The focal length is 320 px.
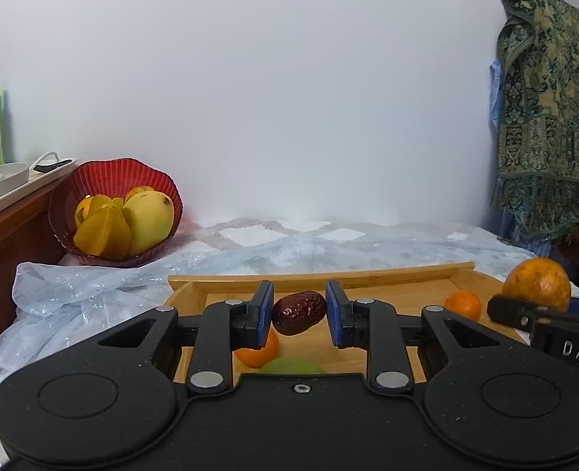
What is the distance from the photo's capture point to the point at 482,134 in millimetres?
628

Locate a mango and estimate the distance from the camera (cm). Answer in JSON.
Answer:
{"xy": [150, 215], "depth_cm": 40.0}

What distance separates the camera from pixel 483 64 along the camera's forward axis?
1.819 feet

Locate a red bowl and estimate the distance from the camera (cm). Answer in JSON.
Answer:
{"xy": [112, 182], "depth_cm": 49.0}

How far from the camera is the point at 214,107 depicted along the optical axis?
1.761 feet

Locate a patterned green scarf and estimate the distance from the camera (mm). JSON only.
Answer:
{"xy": [557, 113], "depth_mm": 489}

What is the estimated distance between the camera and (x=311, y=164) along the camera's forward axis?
0.608 m

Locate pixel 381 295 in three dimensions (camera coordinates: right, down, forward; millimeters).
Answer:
(103, 69, 345)

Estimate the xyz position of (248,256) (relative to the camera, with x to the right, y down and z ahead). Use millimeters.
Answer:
(-57, 29, 436)

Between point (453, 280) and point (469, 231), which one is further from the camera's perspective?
point (469, 231)

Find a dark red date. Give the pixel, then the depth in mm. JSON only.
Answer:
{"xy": [298, 313], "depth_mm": 132}

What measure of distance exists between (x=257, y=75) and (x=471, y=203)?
590 mm

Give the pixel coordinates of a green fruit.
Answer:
(292, 365)

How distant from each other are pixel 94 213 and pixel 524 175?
0.787 metres

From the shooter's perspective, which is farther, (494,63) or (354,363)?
(494,63)

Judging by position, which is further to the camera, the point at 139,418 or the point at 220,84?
the point at 220,84

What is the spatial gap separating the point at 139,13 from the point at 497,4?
809 millimetres

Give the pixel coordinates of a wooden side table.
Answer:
[1,232]

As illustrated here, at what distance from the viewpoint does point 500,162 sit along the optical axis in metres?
0.609

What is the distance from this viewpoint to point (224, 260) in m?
0.415

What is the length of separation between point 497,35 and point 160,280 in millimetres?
854

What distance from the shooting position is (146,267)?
347mm

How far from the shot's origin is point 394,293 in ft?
1.142
